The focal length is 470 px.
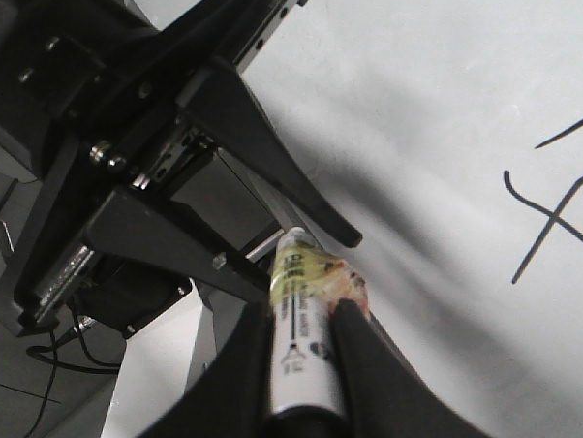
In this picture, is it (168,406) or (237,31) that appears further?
(168,406)

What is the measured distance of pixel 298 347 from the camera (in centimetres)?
9.4

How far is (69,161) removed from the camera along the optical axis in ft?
0.552

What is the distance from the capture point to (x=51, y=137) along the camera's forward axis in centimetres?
17.2

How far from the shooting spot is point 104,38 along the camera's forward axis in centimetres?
16.5

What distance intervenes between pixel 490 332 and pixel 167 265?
0.533ft

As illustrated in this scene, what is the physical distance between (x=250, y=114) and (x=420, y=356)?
0.605 feet

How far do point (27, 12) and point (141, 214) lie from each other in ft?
0.264

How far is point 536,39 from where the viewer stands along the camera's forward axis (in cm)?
20.8

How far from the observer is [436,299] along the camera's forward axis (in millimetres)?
266

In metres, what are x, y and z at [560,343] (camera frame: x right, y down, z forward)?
(0.117, 0.054, 0.207)

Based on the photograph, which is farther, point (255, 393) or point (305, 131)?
point (305, 131)

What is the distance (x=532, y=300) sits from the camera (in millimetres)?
217

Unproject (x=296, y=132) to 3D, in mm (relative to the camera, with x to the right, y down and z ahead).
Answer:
(4, -71, 386)

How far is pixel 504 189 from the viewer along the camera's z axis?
0.741 feet

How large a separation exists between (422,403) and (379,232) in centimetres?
23.6

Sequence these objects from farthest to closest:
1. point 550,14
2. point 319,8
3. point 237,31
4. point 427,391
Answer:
point 319,8, point 550,14, point 237,31, point 427,391

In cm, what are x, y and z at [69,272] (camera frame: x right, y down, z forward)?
(-8.4, 2.0, 18.4)

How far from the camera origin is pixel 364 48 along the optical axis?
307 millimetres

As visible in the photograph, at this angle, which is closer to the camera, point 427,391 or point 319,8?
point 427,391

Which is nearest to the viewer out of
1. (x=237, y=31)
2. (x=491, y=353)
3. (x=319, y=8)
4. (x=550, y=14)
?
(x=237, y=31)
